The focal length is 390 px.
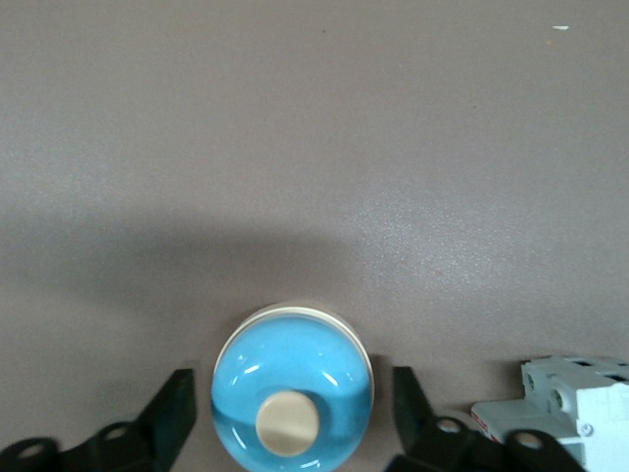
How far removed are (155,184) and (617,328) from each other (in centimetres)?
20.6

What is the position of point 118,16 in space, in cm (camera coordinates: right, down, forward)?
(-8.4, -9.5, 16.7)

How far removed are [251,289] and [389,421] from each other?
8.0cm

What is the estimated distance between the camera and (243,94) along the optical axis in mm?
166

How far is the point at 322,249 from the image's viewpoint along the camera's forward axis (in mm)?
164

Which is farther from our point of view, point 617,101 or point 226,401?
point 617,101

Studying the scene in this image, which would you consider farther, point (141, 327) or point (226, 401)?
point (141, 327)

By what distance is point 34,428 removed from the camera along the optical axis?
0.525 ft

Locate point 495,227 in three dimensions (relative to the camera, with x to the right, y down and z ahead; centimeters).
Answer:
(7.7, -0.3, 16.4)

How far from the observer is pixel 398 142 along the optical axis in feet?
0.542

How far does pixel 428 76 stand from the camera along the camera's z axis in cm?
16.6

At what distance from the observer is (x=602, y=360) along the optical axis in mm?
159

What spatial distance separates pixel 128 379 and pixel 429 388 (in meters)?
0.126

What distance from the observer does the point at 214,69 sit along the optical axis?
16.6 cm

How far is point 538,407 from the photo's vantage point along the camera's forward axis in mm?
149

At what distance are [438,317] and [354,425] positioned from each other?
0.059 metres

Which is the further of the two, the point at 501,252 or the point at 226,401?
the point at 501,252

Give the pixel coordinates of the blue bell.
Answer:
(292, 373)
